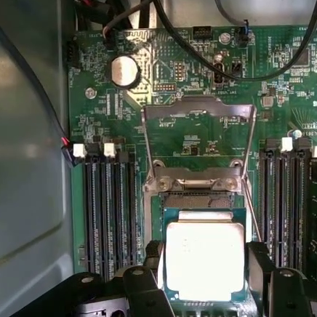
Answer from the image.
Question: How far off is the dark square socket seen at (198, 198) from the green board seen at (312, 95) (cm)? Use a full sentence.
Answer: Taking depth into account, the green board seen at (312, 95) and the dark square socket seen at (198, 198) are 10.7 cm apart.

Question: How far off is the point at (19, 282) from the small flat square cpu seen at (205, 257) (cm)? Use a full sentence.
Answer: Taking depth into account, the small flat square cpu seen at (205, 257) and the point at (19, 282) are 9.8 cm apart.

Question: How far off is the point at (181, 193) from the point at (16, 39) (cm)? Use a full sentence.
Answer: Taking depth into account, the point at (16, 39) and the point at (181, 193) are 13.1 cm apart.

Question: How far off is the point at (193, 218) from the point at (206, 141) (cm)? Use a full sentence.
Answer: Taking depth into account, the point at (206, 141) and the point at (193, 218) are 7.0 cm apart.

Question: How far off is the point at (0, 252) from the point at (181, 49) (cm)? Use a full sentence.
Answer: Taking depth into account, the point at (181, 49) and the point at (0, 252) are 16.2 cm apart.

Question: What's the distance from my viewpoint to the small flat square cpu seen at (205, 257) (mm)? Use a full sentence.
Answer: The z-distance from the camera to the small flat square cpu seen at (205, 257) is 138 mm.

